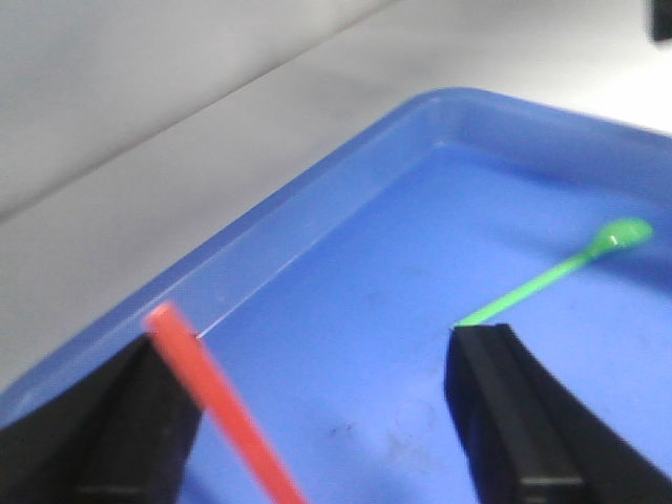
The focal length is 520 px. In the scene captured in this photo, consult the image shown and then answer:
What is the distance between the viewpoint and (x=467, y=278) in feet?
0.821

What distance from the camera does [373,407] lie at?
210 millimetres

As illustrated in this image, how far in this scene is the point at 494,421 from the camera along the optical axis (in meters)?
0.082

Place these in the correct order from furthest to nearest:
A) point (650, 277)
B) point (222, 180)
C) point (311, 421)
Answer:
1. point (222, 180)
2. point (650, 277)
3. point (311, 421)

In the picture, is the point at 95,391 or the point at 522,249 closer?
the point at 95,391

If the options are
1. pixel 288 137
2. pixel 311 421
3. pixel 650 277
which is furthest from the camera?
pixel 288 137

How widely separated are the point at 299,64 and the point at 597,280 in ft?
1.081

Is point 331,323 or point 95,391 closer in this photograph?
point 95,391

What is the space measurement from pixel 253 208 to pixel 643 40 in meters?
0.338

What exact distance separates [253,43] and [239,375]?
0.321 m

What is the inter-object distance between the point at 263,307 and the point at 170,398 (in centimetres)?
17.2

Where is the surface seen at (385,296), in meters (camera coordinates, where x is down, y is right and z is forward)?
(0.032, 0.030, 0.251)

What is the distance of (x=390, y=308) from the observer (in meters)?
0.245

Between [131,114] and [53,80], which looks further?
[131,114]

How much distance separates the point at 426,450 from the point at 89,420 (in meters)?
0.148

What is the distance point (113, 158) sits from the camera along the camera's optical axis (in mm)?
412

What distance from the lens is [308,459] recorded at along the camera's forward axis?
7.87 inches

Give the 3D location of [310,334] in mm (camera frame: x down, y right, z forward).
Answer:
(49, -7, 243)

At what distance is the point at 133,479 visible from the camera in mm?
74

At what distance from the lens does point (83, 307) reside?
0.950 ft

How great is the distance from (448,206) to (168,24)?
0.858 ft

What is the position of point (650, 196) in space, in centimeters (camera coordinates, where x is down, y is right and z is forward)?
(-1.7, 16.4, 26.3)

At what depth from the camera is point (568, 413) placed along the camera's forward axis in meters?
0.083
